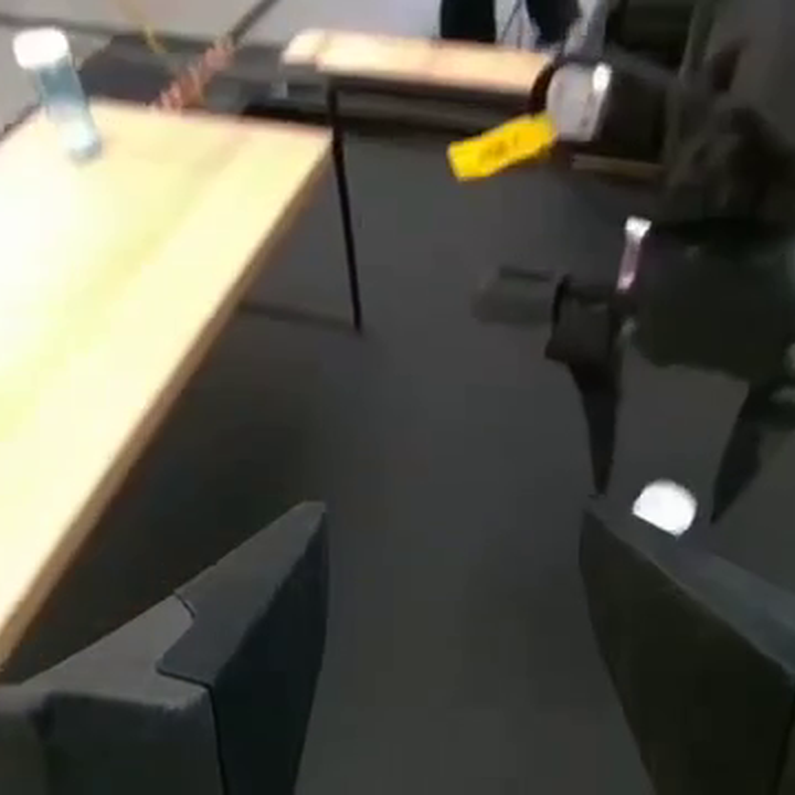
Prompt: so is the white cap at (43, 43) left of the tool tip or what
Response: Yes

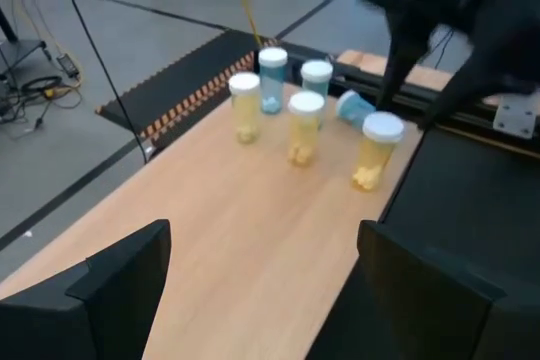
Prompt: so is the blue bottle at (273, 55) left of the tool tip or what
Response: No

